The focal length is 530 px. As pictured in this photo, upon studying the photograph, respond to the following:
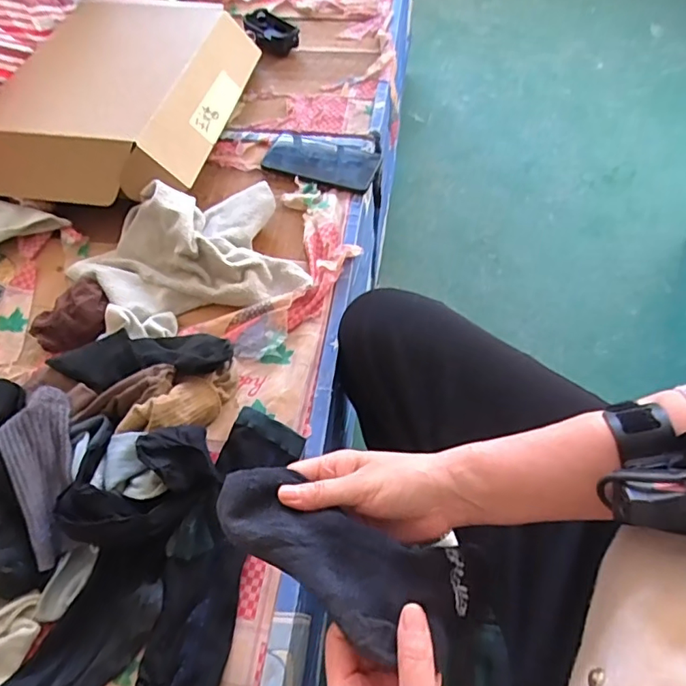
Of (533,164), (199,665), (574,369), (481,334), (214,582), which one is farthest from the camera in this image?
(533,164)

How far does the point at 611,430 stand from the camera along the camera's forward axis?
0.37m

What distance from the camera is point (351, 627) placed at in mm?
314

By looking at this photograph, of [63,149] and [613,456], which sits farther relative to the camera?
[63,149]

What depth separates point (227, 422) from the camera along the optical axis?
558mm

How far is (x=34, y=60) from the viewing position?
78.8cm

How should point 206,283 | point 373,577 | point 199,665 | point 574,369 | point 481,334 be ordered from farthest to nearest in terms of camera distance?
point 574,369 > point 206,283 > point 481,334 > point 199,665 > point 373,577

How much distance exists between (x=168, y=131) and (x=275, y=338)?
33.3cm

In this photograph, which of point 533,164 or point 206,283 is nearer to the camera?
point 206,283

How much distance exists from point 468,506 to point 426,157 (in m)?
1.32

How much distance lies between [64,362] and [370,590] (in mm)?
412

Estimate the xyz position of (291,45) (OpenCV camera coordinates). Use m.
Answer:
(-0.089, -0.512, 0.910)

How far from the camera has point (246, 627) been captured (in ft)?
1.52

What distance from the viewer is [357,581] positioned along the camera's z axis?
0.33 metres

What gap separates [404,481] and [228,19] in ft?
2.62

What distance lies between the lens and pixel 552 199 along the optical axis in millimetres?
1442

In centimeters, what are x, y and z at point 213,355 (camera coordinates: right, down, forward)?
(-13.6, 1.3, 55.3)

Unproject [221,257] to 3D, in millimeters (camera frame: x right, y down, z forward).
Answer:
(-144, -101, 624)

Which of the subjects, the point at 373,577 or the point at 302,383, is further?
the point at 302,383

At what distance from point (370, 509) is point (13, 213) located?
63.6 cm

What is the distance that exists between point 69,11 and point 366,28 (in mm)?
492

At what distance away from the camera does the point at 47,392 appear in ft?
1.70

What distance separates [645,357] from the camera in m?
1.20
